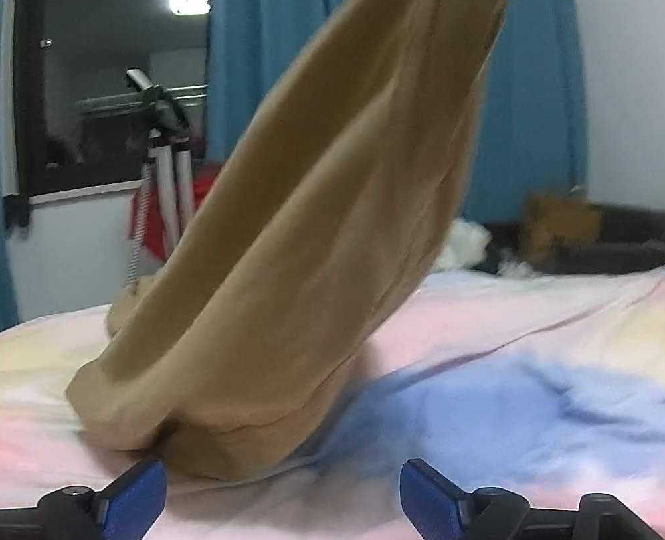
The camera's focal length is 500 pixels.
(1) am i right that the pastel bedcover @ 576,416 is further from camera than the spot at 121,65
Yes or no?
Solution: no
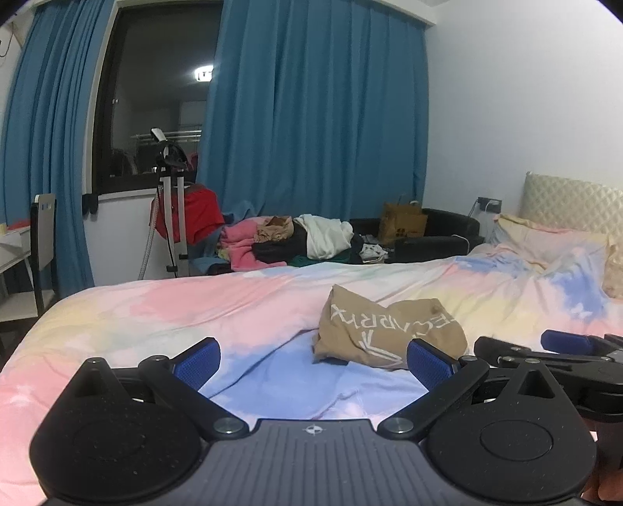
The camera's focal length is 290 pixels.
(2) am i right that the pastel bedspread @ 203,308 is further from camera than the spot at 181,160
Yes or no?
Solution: no
